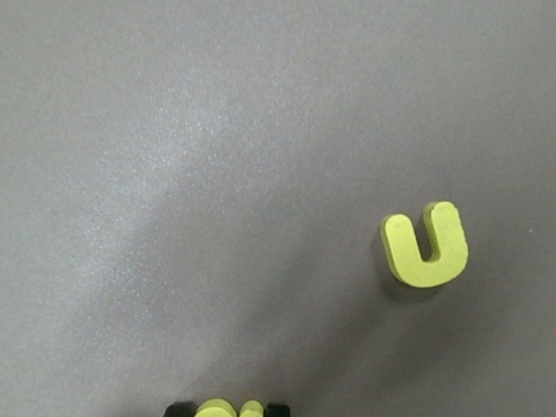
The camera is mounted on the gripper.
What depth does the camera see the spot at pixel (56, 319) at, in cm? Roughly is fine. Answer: about 15 cm
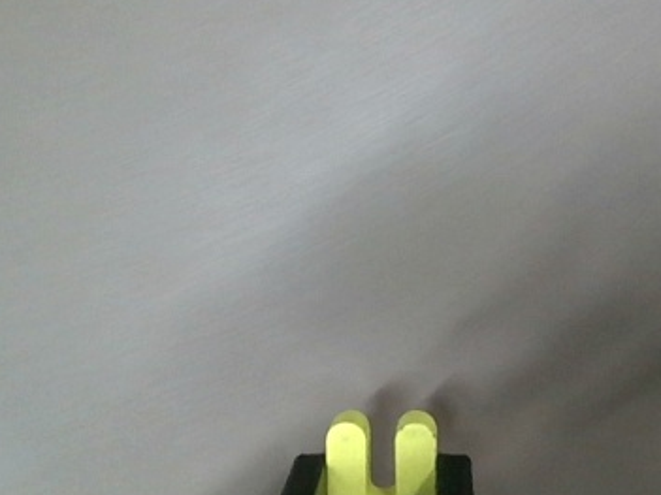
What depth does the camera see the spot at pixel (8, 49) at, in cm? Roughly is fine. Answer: about 19 cm
